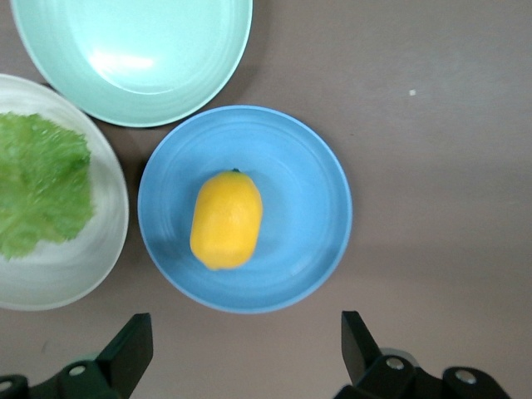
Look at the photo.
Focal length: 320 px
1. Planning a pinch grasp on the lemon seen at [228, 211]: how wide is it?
5.5 centimeters
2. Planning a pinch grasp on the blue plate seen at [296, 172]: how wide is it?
19.6 centimeters
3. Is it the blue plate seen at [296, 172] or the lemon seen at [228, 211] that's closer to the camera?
the lemon
